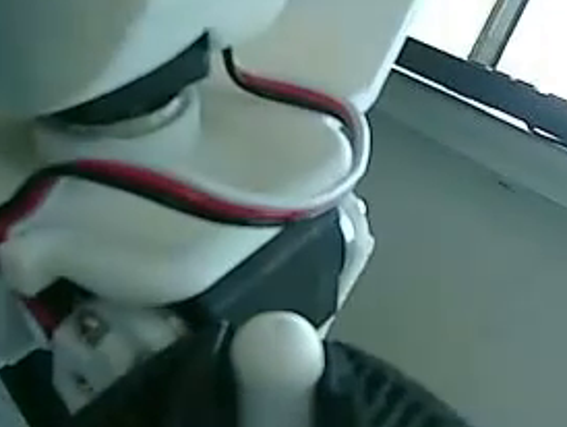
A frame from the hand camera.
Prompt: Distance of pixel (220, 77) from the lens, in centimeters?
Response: The camera is 16 cm from pixel (220, 77).

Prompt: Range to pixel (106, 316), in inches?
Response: 6 in, roughly.

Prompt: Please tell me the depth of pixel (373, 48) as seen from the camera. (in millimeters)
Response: Depth: 160 mm.

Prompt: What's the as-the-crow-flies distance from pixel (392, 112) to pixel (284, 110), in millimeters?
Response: 493 mm

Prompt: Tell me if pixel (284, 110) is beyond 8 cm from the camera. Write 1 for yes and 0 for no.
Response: 1

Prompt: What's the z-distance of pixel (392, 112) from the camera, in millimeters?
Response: Maybe 640 mm.

